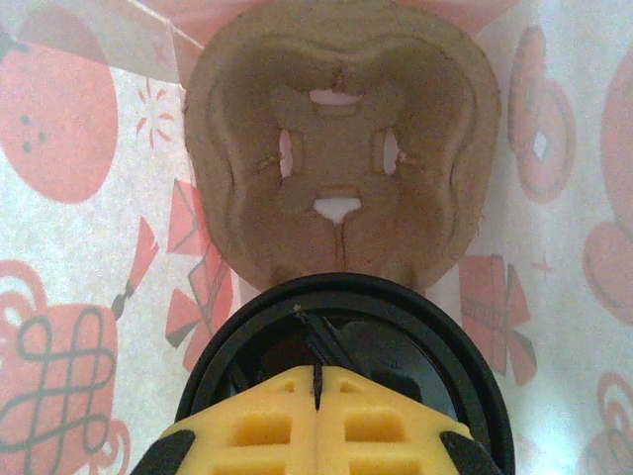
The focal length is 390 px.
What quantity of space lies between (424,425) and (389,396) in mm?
11

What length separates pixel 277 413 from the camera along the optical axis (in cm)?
7.0

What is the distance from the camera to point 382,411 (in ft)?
0.23

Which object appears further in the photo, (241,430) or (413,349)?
(413,349)

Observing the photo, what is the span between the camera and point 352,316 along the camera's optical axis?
108 mm

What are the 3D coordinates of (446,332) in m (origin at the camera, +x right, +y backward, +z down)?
(0.035, -0.104, 0.024)

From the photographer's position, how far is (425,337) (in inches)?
4.09

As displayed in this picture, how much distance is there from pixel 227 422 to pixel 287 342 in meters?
0.04

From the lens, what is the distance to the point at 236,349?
10.6cm

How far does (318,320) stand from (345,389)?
1.17 inches

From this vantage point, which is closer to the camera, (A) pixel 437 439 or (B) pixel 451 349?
(A) pixel 437 439

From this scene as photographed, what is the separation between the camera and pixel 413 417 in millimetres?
67

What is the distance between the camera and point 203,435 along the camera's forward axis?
0.06m

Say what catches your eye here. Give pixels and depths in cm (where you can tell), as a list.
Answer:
- round black lid [396, 327]: 10.7 cm
- brown pulp carrier [336, 148]

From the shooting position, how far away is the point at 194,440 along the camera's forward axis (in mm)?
61

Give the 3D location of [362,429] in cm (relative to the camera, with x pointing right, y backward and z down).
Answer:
(0.8, -7.1, 3.5)

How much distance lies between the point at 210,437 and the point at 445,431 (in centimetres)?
3.8
